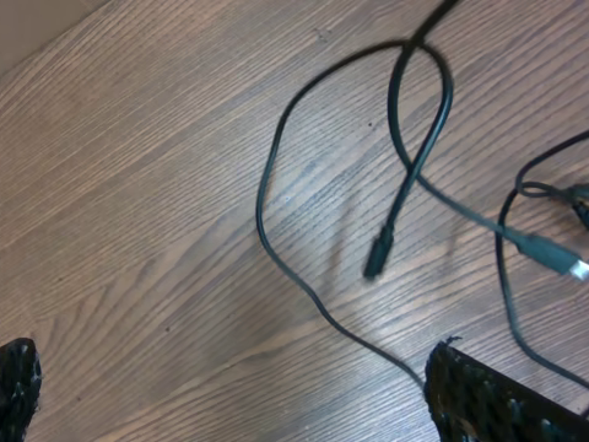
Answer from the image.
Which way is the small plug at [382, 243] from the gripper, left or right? Right, no doubt.
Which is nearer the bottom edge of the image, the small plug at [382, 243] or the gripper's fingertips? The gripper's fingertips are nearer the bottom of the image than the small plug at [382, 243].
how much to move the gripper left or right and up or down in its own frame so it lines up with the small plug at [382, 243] It's 12.9cm right and 10.3cm down.
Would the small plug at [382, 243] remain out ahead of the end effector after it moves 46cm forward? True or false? false
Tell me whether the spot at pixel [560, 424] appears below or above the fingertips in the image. The spot at pixel [560, 424] appears below the fingertips in the image.
